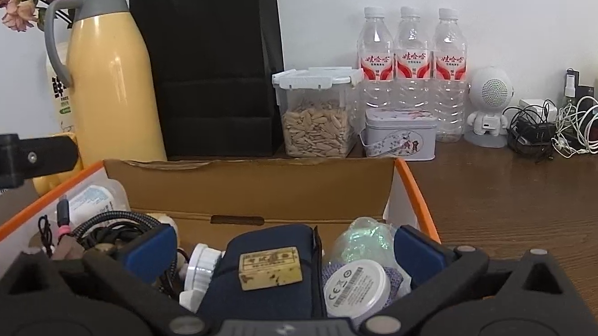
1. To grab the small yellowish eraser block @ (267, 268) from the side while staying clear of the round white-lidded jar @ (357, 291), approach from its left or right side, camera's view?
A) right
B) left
B)
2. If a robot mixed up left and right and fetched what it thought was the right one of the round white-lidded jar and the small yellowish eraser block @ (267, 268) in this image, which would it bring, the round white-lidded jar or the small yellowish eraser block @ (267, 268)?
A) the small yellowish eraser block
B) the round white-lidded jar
A)
